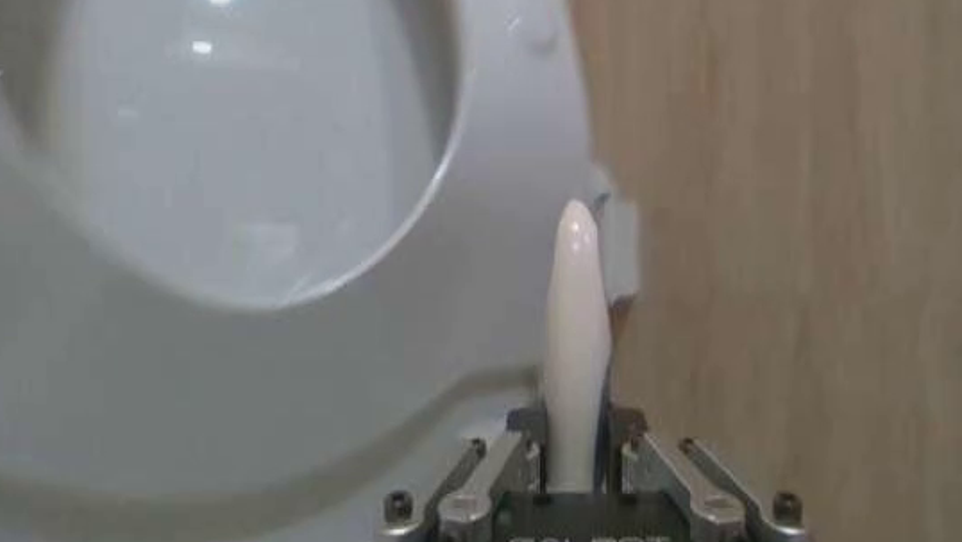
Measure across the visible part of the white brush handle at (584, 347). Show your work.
Actual size ≈ 2.1 cm
Edge pixels: (548, 345), (610, 349)
Size in pixels = √((610 - 548)² + (349 - 345)²) = 62 px
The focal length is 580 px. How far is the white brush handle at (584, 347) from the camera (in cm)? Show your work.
Distance = focal length × actual size / size in pixels = 580 × 2.1 / 62 = 19.6 cm
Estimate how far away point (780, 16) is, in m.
0.627
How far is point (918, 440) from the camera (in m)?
0.506
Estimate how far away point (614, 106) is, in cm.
83.2
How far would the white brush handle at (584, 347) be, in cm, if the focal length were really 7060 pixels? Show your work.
Distance = focal length × actual size / size in pixels = 7060 × 2.1 / 62 = 239.1 cm
